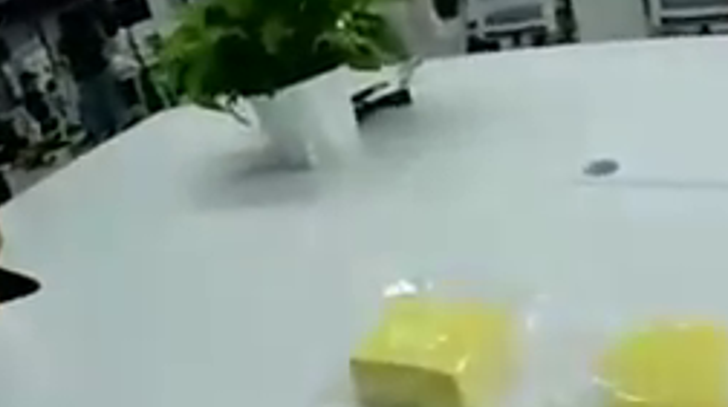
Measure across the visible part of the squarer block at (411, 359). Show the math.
True size: about 10.3 cm
Edges: (354, 351), (511, 373)
Size in pixels = sqrt((511 - 354)^2 + (373 - 351)^2) = 159 px
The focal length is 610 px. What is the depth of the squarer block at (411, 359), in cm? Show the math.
Depth = focal length * true size / size in pixels = 610 * 10.3 / 159 = 39.5 cm
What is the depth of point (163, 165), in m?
1.277
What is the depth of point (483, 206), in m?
0.617
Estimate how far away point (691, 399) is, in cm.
26.7
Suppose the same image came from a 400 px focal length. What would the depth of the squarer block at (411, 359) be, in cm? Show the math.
Depth = focal length * true size / size in pixels = 400 * 10.3 / 159 = 25.9 cm
